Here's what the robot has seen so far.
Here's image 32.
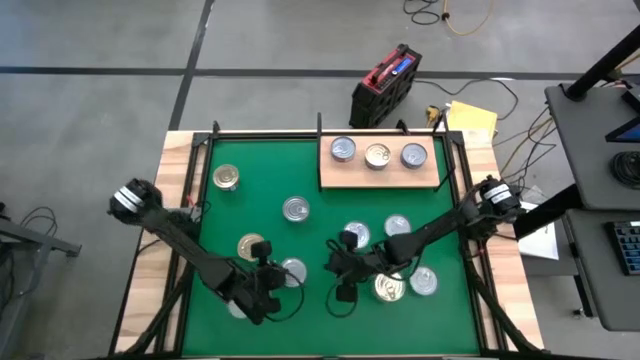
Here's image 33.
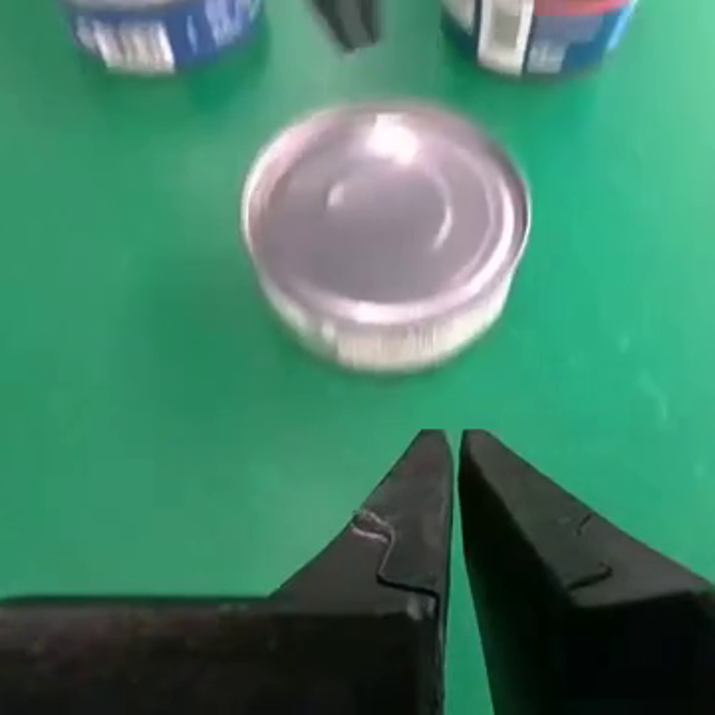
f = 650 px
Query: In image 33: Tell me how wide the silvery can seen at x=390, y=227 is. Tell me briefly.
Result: Something like 0.081 meters.
